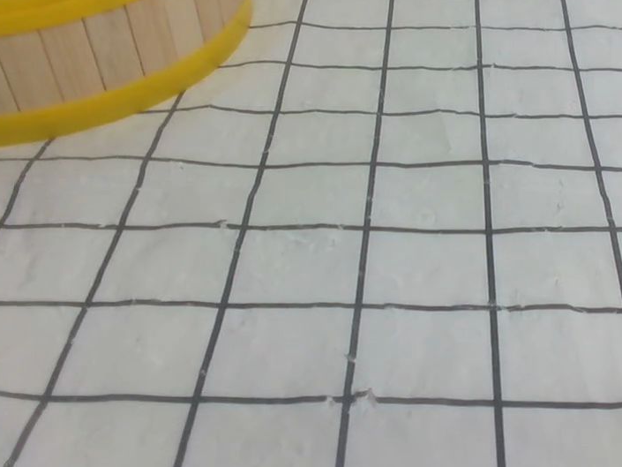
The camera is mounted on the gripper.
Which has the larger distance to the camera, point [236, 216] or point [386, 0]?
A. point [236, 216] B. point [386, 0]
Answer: B. point [386, 0]
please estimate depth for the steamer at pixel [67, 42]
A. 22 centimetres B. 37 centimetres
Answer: B. 37 centimetres
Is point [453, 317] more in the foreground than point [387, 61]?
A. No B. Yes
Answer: B. Yes
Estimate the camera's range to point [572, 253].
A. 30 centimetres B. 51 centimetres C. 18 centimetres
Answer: A. 30 centimetres
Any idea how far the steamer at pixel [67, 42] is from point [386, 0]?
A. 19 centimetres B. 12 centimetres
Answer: A. 19 centimetres
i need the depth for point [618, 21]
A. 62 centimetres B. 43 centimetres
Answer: B. 43 centimetres
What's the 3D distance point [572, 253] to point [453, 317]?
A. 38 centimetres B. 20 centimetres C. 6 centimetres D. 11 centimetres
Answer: C. 6 centimetres
